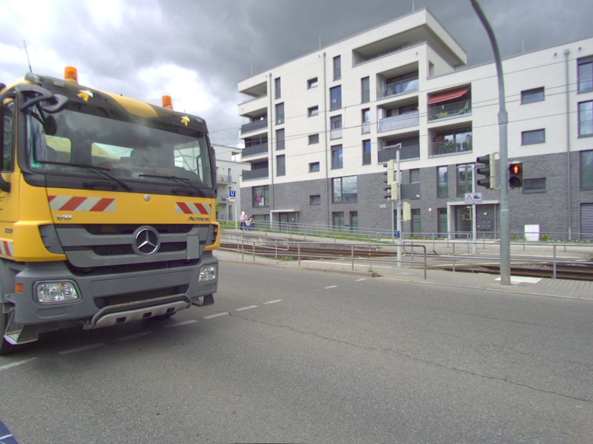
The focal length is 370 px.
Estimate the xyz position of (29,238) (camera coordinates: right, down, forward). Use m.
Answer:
(-2.59, 0.16, 3.39)

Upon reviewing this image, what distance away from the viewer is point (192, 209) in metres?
4.98

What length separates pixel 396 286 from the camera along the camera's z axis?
9027 mm

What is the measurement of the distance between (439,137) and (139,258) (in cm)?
3127

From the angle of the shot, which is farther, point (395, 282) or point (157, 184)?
point (395, 282)

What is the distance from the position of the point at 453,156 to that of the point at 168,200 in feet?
98.0

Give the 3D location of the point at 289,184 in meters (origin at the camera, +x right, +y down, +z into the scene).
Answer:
(-0.82, -4.05, 40.93)

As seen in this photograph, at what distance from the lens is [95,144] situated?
18.6ft

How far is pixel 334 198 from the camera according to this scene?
3816 centimetres

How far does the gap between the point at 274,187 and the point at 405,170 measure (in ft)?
49.9

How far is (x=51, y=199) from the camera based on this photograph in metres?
3.63

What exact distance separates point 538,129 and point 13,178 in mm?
31363

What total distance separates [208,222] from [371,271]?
7.28 m

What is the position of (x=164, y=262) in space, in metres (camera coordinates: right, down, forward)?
(-1.72, 0.51, 4.71)

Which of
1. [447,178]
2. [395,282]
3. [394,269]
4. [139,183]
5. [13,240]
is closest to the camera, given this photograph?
[13,240]

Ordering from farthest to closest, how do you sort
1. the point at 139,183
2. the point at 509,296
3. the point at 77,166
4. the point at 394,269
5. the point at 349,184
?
1. the point at 349,184
2. the point at 394,269
3. the point at 509,296
4. the point at 77,166
5. the point at 139,183

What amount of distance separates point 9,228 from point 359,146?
34073 millimetres

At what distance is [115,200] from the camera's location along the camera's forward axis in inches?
159

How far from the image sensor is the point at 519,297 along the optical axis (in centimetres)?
772

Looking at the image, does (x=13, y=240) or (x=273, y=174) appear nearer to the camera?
(x=13, y=240)

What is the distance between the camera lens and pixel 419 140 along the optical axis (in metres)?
34.3

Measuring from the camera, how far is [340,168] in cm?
3716
